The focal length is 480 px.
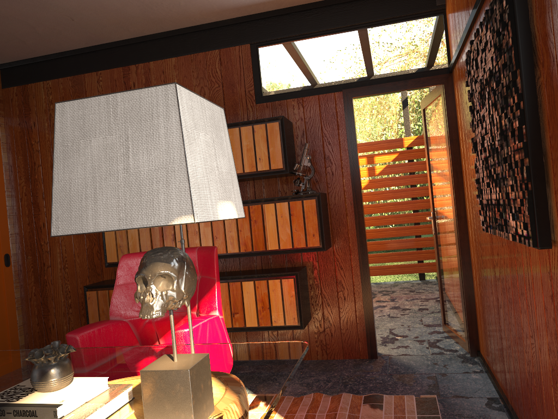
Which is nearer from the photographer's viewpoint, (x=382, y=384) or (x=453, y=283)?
(x=382, y=384)

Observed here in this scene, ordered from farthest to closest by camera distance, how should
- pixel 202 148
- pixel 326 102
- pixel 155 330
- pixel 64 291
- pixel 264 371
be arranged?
1. pixel 64 291
2. pixel 326 102
3. pixel 155 330
4. pixel 264 371
5. pixel 202 148

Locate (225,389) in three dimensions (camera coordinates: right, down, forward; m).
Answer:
(-0.15, 0.49, 1.31)

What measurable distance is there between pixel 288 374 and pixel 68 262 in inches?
124

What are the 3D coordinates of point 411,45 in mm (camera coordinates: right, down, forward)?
(921, -1141, 3367)

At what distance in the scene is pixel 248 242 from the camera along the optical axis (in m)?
3.31

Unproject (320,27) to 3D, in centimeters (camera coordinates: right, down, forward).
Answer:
(30, -131, 348)

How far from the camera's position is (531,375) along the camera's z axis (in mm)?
1940

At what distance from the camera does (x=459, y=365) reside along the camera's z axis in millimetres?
3138

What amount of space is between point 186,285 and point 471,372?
98.3 inches

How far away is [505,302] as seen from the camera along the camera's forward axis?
2.28 metres

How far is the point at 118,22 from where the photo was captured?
3500 millimetres

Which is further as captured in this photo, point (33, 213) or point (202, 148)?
point (33, 213)

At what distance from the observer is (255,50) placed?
361 centimetres

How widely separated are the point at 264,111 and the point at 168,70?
0.85 metres

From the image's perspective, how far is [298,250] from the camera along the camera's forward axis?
128 inches

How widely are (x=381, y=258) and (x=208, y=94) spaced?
3.81 metres

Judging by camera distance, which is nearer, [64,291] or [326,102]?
[326,102]

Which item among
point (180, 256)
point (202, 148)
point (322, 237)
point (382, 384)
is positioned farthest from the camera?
point (322, 237)

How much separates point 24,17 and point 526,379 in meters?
3.64

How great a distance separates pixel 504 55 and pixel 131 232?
273cm

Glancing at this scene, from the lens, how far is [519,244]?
1.93 m

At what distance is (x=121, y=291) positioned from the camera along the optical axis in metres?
2.52
